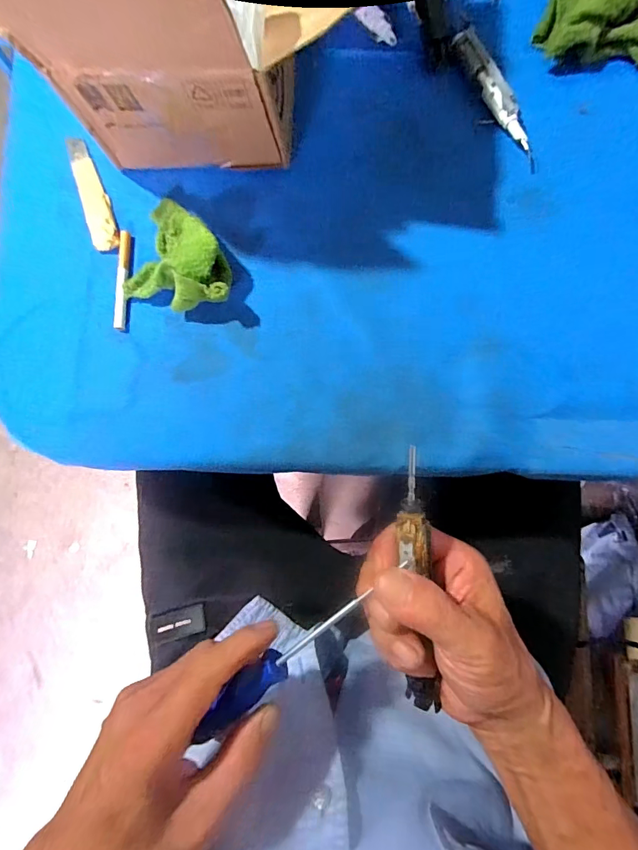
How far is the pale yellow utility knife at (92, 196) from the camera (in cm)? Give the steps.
Edge pixels: (76, 139), (109, 252)
Actual span parallel to the image plane ≈ 10.2 cm
Span in the image = √((109 − 76)² + (252 − 139)²) = 118 px
Focal length ≈ 420 px
Distance = focal length × actual span / span in the image = 420 × 10.2 / 118 = 36.3 cm
